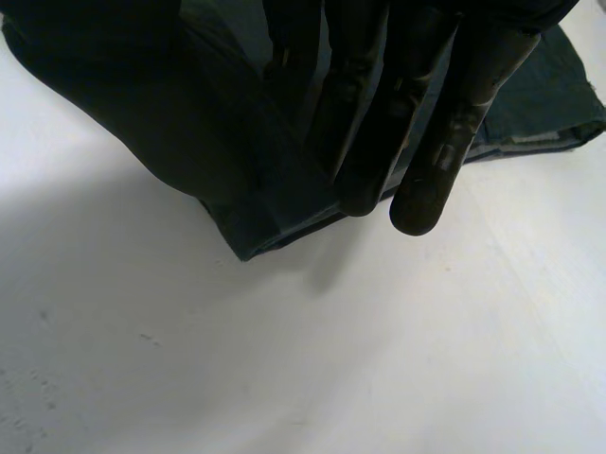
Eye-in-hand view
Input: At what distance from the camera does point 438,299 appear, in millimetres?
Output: about 191 millimetres
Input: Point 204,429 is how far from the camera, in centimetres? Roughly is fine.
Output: about 12 centimetres
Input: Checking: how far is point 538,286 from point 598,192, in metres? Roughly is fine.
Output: about 0.15 metres
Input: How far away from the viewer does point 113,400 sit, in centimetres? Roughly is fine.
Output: about 12 centimetres
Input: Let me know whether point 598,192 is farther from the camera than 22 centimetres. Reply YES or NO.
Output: YES
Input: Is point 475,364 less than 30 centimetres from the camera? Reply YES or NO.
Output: YES
